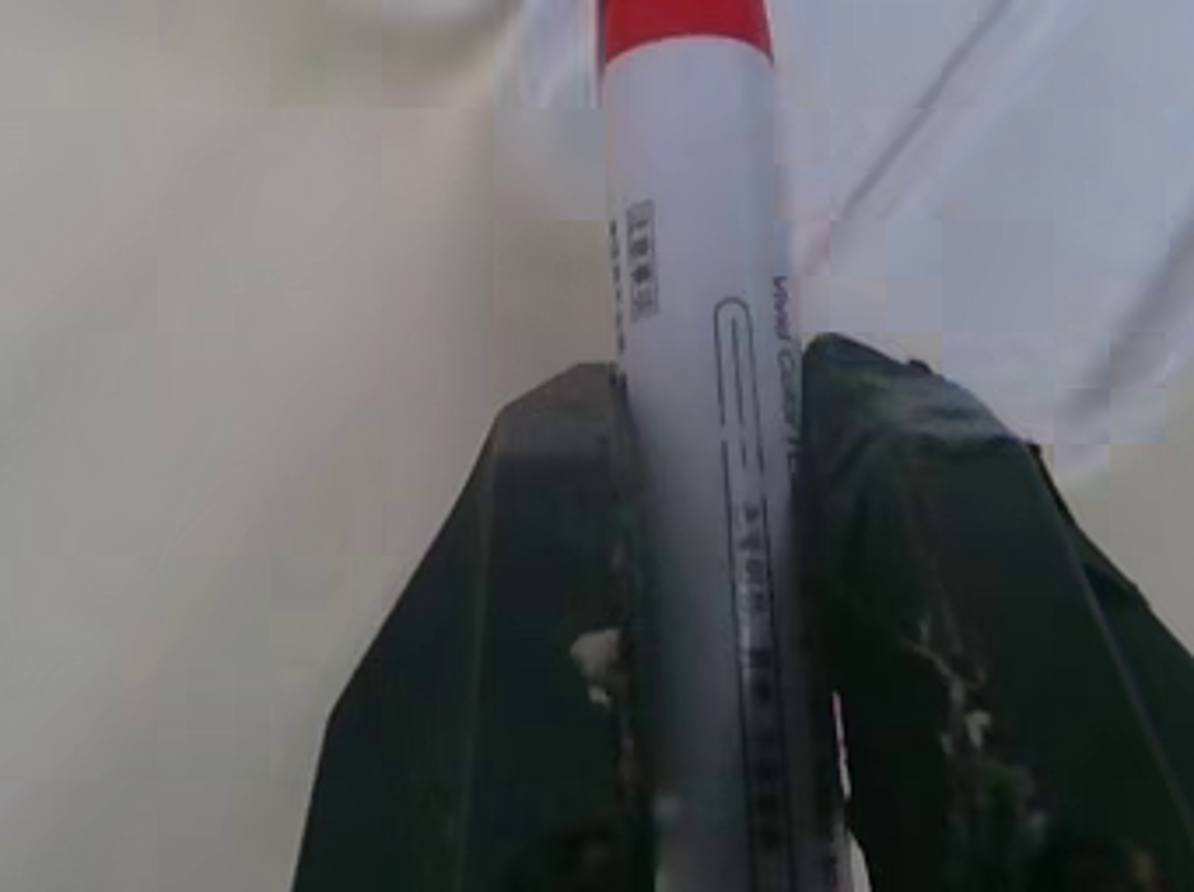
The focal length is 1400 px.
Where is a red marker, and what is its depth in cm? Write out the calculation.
Location: (695, 316)
Endpoints: (631, 417), (795, 408)
Size in pixels = √((795 - 631)² + (417 - 408)²) = 164 px
Physical size ≈ 1.1 cm
Distance from the camera = focal length · physical size / size in pixels = 1400 · 1.1 / 164 = 9.4 cm
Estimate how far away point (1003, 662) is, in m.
0.063
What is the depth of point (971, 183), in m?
0.186
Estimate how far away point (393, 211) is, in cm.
18.4
